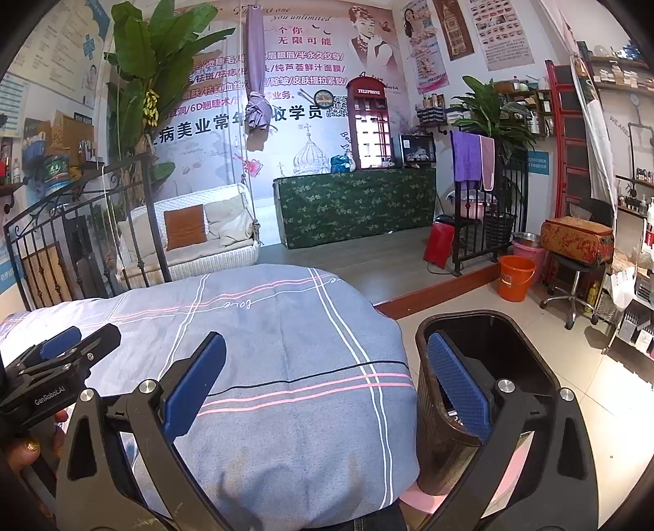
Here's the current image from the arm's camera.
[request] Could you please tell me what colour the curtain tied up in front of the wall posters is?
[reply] Light purple
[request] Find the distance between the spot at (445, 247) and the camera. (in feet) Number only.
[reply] 5
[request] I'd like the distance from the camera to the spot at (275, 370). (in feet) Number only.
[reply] 1
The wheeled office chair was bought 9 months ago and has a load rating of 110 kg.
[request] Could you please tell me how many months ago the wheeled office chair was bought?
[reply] The wheeled office chair was bought 9 months ago.
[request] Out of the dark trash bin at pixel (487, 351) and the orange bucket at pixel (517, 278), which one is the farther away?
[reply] orange bucket
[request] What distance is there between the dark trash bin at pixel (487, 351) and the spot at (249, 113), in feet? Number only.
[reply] 8
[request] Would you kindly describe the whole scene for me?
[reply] This looks like a salon or shop interior, with a cloth-covered surface in the foreground and a raised area behind it holding a sofa and a counter. Large posters with Chinese writing cover the walls, and there are plants, metal railings and shelves of items around the room. Black gripper arms with blue pads are visible at the bottom of the view.
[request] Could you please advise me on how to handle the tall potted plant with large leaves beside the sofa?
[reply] Please move it gently by its base and avoid pulling on the leaves, as they could tear.
